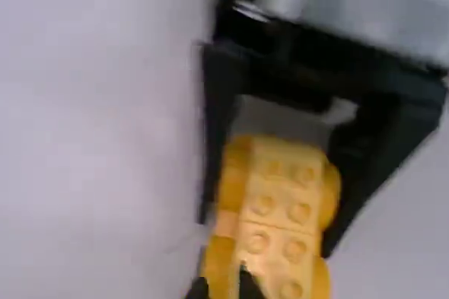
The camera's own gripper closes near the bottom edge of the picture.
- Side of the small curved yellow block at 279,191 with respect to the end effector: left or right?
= right
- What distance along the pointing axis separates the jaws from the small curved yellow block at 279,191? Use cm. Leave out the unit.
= 4.3
